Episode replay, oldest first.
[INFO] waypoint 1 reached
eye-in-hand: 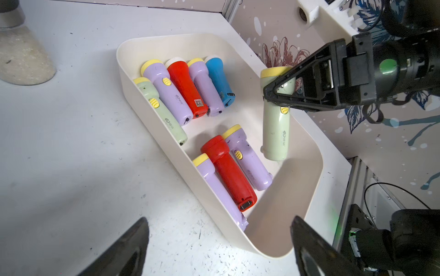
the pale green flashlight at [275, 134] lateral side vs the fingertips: right
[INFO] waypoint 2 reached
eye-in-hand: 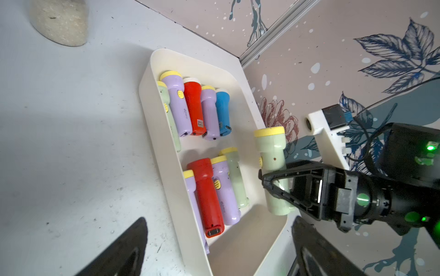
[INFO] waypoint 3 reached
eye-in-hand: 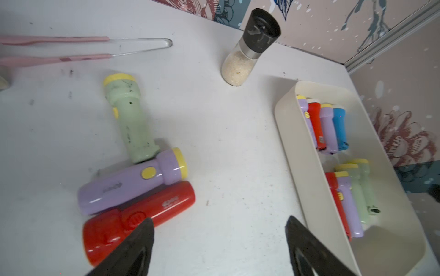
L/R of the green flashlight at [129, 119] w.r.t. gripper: left
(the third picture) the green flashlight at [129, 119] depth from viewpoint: 8.2 inches
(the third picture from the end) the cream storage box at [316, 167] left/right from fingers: right: 7.7 inches
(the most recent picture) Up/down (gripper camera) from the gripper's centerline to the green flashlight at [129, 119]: up
